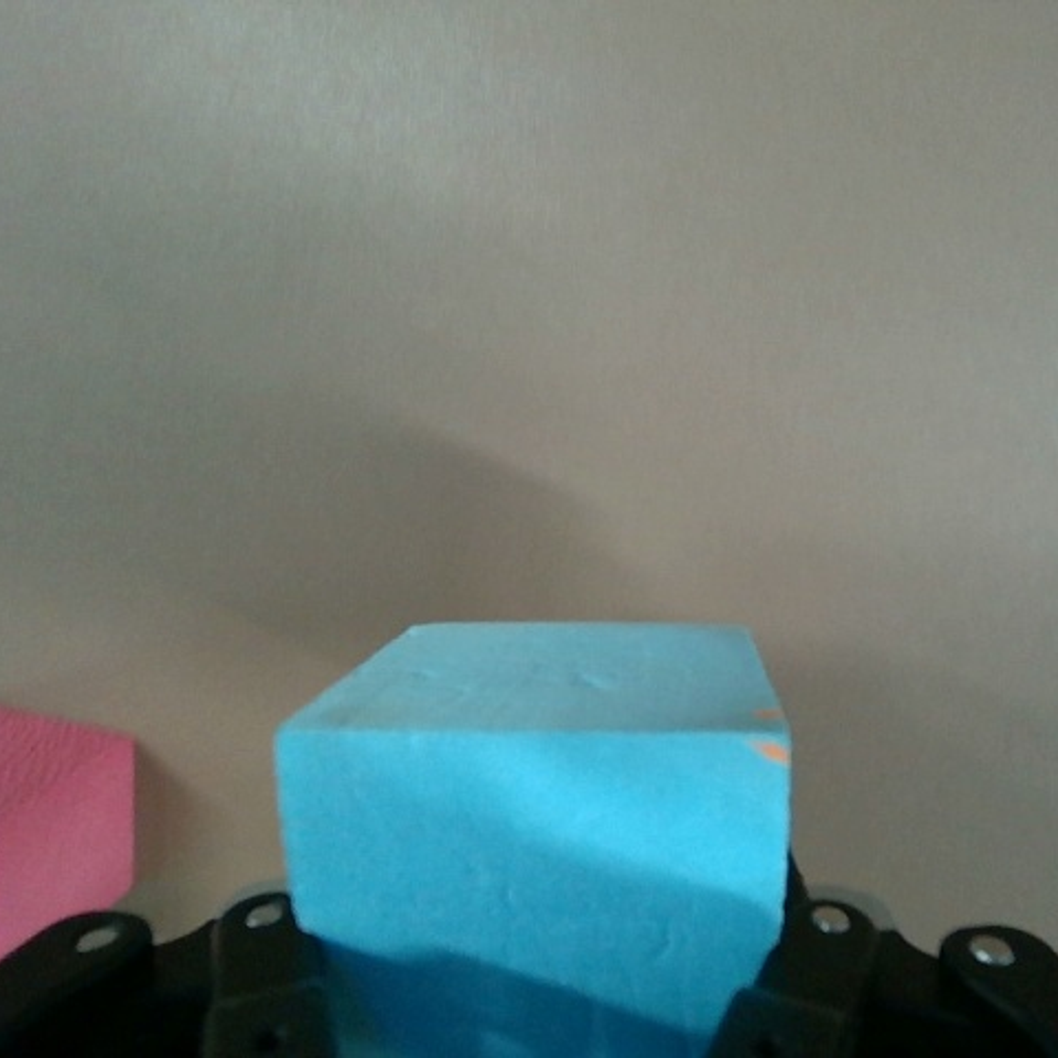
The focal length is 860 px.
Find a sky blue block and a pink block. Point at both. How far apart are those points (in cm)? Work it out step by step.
Sky blue block: pixel (536, 814), depth ≈ 9.6 cm
Pink block: pixel (27, 827), depth ≈ 24.7 cm
Gap across the image ≈ 17.4 cm
Depth gap = 24.7 - 9.6 = 15.1 cm
Total distance = sqrt(gap across the image^2 + depth gap^2) = sqrt(17.4^2 + 15.1^2) = 23.0 cm
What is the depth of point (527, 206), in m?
0.234
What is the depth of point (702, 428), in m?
0.241
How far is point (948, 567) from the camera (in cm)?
24.2
